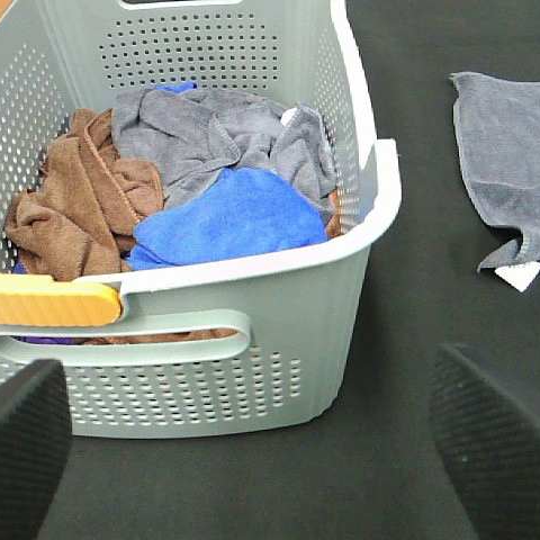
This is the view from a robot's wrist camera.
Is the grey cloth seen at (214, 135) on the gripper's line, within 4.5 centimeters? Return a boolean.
true
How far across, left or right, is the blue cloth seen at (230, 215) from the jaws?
0.6 centimeters to the left
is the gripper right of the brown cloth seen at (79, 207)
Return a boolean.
true
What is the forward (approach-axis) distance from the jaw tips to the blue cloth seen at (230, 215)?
29.3 centimeters
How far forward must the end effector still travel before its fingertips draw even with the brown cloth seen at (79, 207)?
30.6 centimeters
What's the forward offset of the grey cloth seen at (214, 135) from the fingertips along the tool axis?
38.3 centimeters
